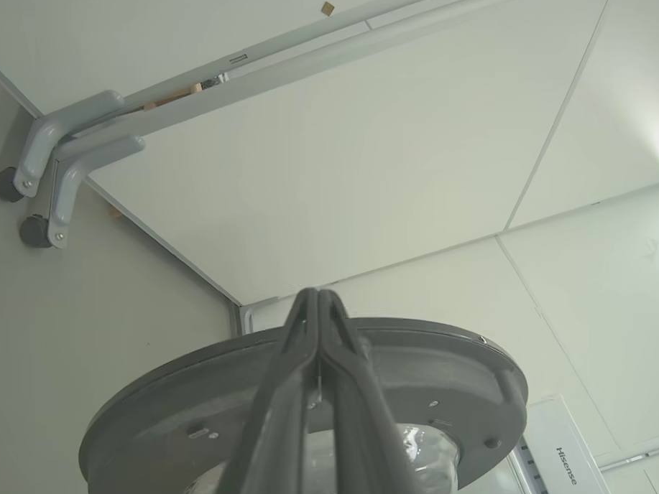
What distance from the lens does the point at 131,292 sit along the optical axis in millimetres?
864

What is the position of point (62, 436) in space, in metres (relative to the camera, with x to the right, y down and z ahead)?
(-0.434, 0.311, 0.543)

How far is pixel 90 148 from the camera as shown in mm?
677

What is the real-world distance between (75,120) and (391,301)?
974 mm

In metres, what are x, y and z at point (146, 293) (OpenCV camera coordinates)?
(-0.489, 0.127, 0.918)

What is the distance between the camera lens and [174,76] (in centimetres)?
67.1

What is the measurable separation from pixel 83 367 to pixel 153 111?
509 millimetres

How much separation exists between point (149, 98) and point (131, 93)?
4.4 centimetres

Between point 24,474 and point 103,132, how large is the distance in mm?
593

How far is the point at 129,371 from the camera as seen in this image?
2.481 feet

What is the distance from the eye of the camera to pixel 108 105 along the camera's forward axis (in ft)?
2.197

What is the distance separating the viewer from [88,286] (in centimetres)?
71.8

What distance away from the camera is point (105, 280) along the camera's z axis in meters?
0.778

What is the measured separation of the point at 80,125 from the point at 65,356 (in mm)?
454

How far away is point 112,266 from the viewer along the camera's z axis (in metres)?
0.822

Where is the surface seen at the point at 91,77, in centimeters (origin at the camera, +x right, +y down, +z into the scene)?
(-46.6, -33.2, 64.7)

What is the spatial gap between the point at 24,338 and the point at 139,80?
51.3 centimetres

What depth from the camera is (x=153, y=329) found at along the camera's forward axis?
0.894 m
